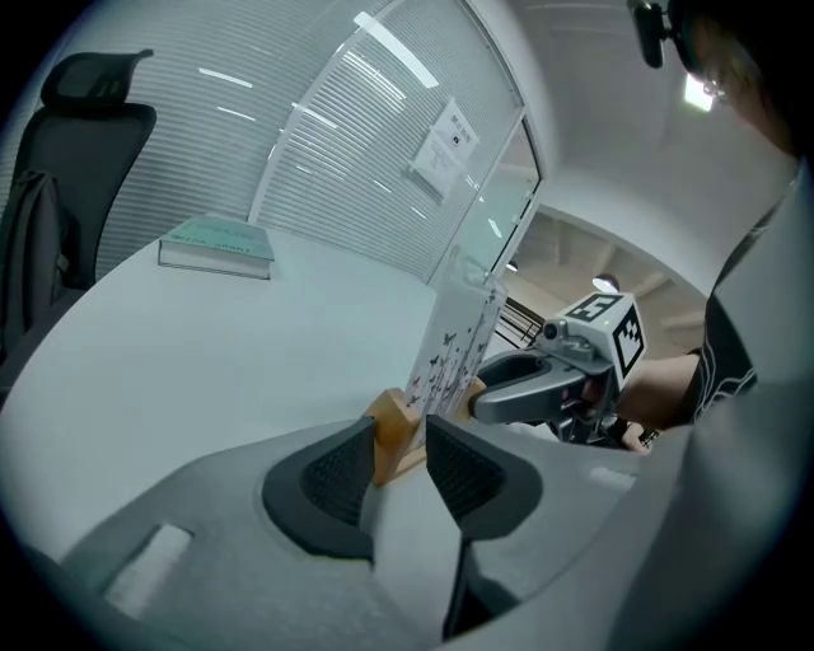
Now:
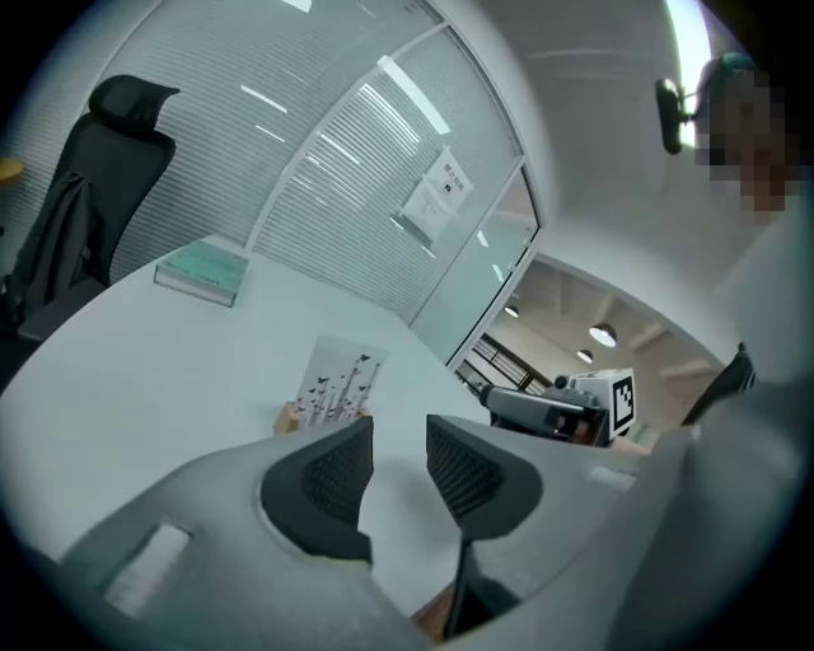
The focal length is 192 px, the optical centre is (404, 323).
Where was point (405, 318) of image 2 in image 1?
[422, 277]
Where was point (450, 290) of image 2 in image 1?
[461, 247]
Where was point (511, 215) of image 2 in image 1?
[513, 168]
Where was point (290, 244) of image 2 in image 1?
[298, 213]
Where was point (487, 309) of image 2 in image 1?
[495, 264]
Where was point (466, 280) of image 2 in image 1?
[475, 236]
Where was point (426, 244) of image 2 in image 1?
[437, 200]
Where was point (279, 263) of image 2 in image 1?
[289, 235]
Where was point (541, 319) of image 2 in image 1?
[541, 272]
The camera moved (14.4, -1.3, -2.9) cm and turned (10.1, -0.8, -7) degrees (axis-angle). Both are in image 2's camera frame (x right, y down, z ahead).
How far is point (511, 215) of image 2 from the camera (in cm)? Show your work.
In image 1: (513, 168)
Lens distortion: too large to triangulate
Estimated depth: about 147.5 cm
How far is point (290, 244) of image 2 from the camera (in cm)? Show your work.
In image 1: (298, 213)
Lens distortion: too large to triangulate
Estimated depth: about 74.3 cm
